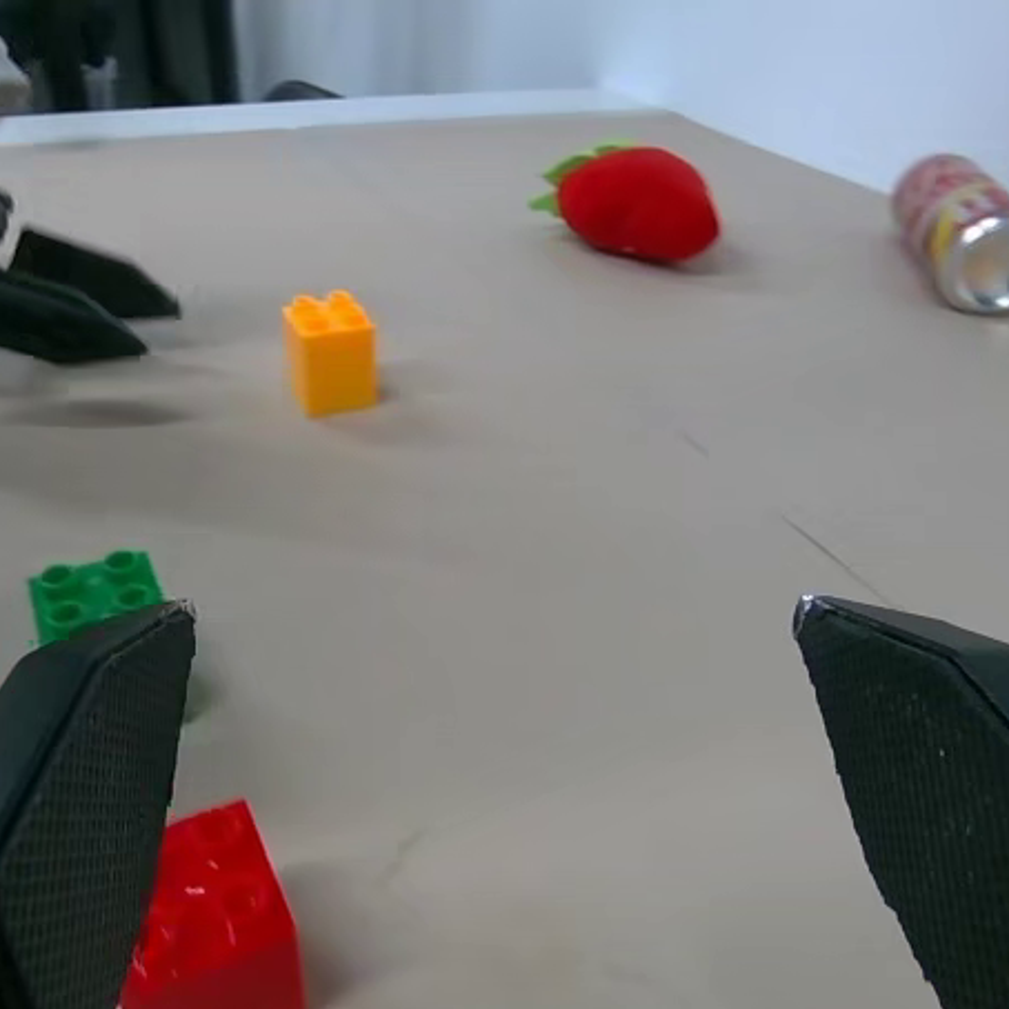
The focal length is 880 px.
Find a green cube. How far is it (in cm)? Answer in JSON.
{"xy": [72, 598], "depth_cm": 21.1}
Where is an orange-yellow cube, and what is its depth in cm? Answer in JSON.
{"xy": [327, 332], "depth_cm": 34.1}
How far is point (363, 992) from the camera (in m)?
0.169
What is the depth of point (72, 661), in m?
0.076
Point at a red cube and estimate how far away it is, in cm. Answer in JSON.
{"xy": [214, 972], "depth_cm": 14.4}
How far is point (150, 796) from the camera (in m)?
0.085
